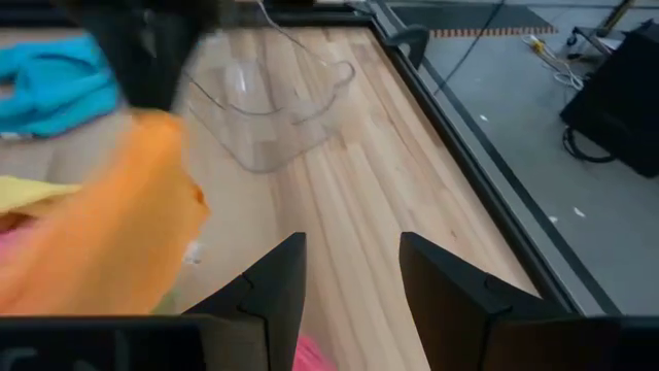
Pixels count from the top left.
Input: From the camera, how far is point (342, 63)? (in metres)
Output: 0.612 m
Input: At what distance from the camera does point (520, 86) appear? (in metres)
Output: 2.257 m
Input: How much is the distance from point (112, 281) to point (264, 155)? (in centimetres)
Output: 33.1 cm
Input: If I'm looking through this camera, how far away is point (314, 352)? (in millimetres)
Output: 309 mm
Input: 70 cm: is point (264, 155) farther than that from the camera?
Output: no
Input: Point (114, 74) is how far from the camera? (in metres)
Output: 0.148 m
